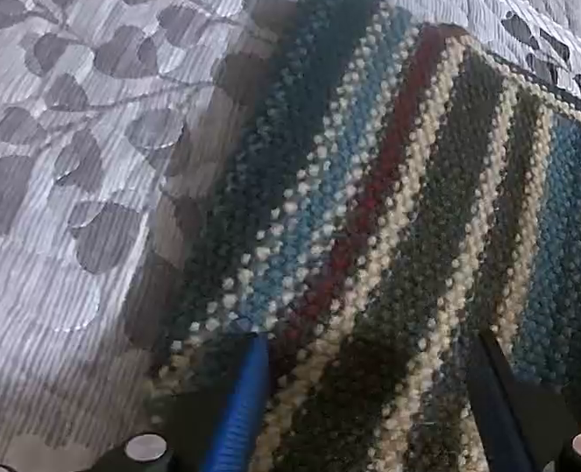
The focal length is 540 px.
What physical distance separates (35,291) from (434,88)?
140 millimetres

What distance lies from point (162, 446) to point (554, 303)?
0.410 feet

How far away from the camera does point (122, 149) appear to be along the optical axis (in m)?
0.155

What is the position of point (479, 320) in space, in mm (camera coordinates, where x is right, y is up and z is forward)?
(52, -24, 140)

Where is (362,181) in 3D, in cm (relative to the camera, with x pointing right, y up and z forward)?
(2.0, 1.5, 14.9)

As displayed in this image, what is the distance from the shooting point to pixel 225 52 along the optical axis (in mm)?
182

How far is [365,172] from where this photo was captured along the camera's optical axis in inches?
5.94

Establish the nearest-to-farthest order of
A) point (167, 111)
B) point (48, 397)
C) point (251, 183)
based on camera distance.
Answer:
point (48, 397) → point (251, 183) → point (167, 111)

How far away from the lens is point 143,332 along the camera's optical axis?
13.3cm

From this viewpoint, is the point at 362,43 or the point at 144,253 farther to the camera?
the point at 362,43

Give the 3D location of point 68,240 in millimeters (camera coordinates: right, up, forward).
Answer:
(-60, -2, 137)

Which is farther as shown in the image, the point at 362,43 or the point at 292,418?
the point at 362,43

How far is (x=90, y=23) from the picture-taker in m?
0.172

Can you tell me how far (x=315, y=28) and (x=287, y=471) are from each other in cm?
13.8

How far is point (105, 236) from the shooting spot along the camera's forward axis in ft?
0.463

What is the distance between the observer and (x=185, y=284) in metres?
0.126

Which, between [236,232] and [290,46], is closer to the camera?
[236,232]

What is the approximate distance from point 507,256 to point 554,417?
0.268ft

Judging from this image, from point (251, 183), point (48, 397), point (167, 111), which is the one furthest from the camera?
point (167, 111)

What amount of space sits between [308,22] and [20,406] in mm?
148

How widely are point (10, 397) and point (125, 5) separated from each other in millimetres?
139

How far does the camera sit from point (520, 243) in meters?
0.157

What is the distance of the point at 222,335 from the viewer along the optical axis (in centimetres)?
12.0
